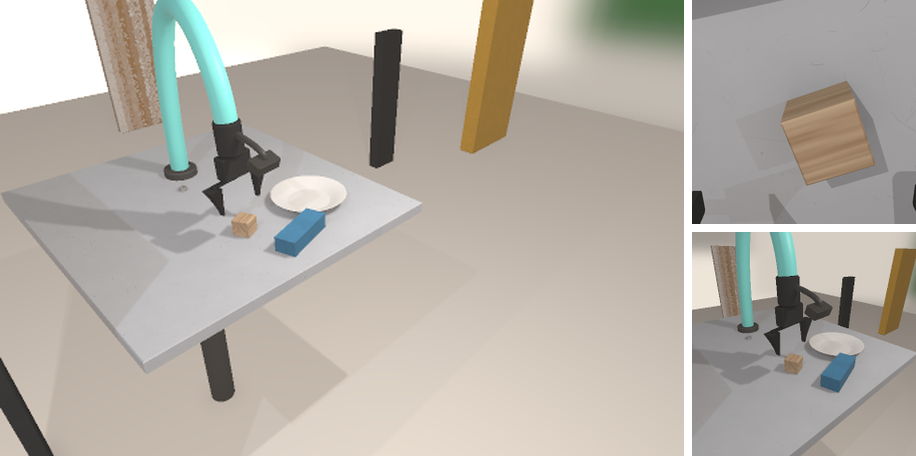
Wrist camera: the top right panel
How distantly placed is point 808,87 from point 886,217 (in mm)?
119

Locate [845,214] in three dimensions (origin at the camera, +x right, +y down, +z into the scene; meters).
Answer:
(0.032, 0.079, 0.219)

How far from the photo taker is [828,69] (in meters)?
0.182

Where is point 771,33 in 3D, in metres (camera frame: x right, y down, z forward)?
(-0.020, -0.048, 0.176)

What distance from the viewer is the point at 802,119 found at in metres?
0.150

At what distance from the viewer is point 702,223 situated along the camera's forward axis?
226mm

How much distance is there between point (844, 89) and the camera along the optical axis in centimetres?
16.6

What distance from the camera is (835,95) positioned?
162mm

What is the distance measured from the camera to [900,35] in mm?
173

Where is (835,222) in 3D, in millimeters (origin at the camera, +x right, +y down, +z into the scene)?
(24, 86, 222)

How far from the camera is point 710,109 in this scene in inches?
7.63

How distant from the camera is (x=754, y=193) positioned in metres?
0.215

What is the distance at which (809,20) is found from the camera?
0.172 m

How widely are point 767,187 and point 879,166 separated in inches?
3.30
